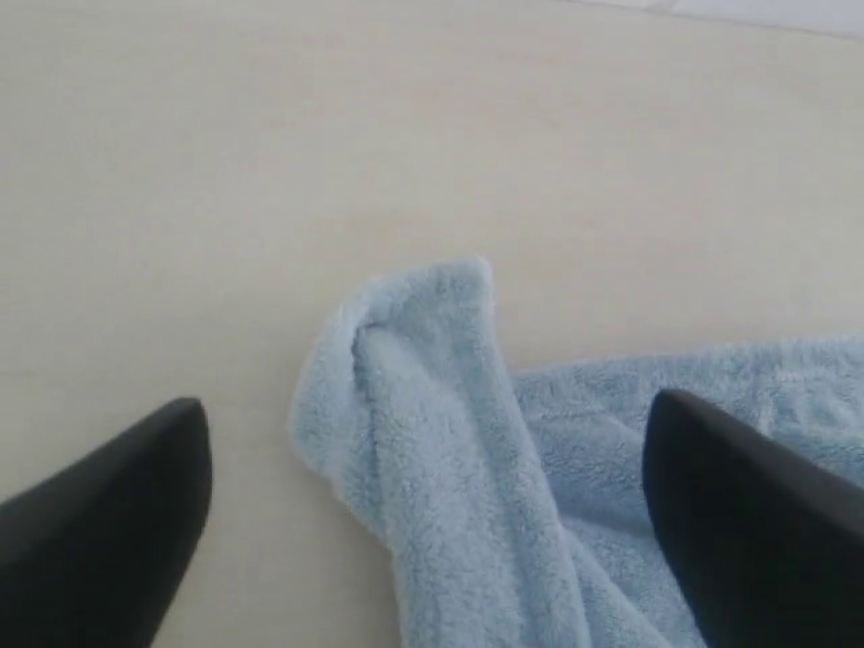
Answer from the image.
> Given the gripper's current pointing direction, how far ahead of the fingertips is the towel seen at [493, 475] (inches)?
4.5 in.
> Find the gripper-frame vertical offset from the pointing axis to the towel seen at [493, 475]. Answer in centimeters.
8.3 cm down.
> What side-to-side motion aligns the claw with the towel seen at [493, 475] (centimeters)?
2.3 cm to the right.
